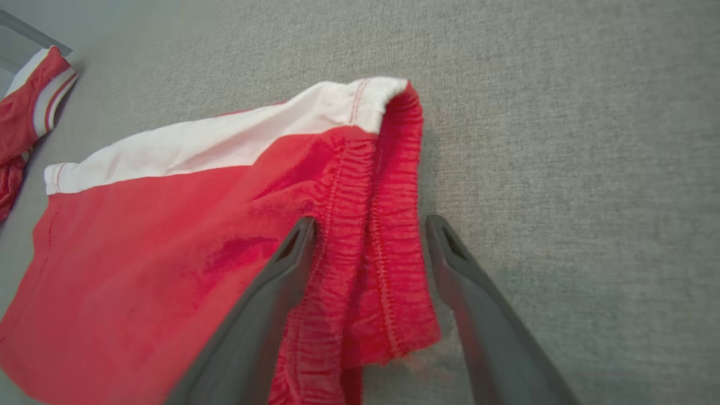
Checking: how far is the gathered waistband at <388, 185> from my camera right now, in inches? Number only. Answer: 4.1
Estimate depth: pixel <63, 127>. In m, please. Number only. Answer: 0.280
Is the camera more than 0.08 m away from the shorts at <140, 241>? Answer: Yes
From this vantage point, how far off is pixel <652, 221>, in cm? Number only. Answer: 8.4
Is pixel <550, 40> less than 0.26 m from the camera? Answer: Yes
